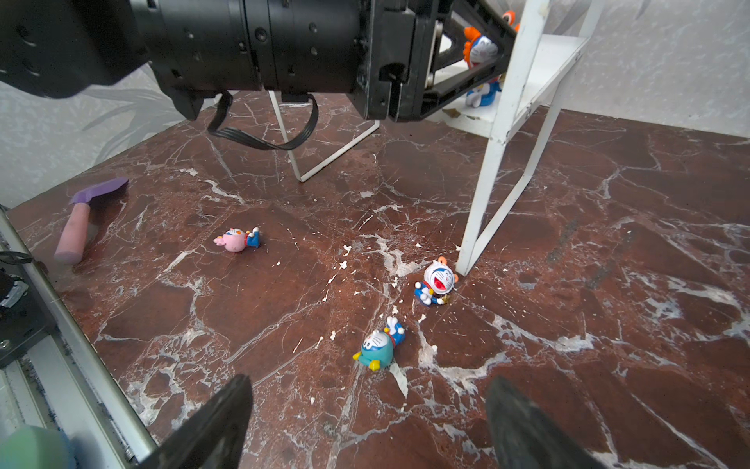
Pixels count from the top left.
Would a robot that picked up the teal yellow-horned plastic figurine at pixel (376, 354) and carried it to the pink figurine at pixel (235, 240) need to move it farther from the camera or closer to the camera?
Farther.
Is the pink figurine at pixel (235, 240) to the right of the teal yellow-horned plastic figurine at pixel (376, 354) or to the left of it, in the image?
Left.
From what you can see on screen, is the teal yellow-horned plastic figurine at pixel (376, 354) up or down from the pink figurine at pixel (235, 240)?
Down.
